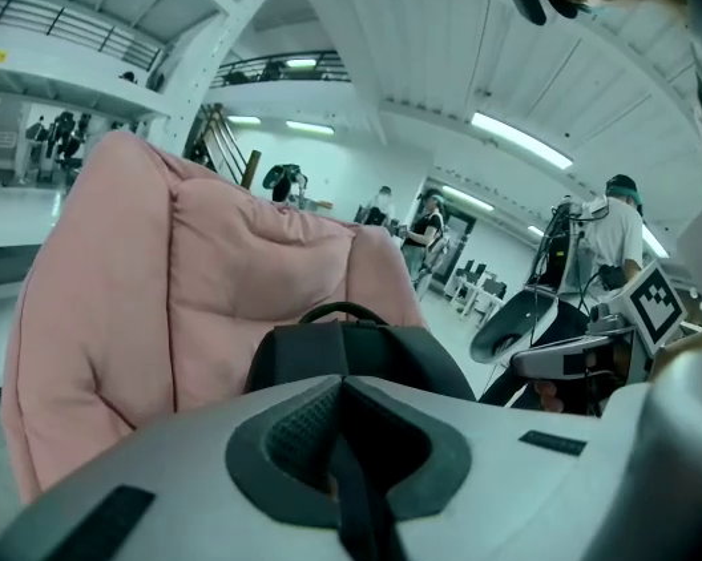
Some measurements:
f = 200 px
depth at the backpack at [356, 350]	23.0 cm
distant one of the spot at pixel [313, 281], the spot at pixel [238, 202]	The spot at pixel [313, 281]
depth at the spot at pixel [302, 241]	35.2 cm
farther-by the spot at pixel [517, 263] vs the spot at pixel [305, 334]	399.3 cm
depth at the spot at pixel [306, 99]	290.0 cm
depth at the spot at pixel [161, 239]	18.9 cm
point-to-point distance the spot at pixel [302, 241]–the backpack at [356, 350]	21.8 cm
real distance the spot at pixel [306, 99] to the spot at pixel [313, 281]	428.2 cm
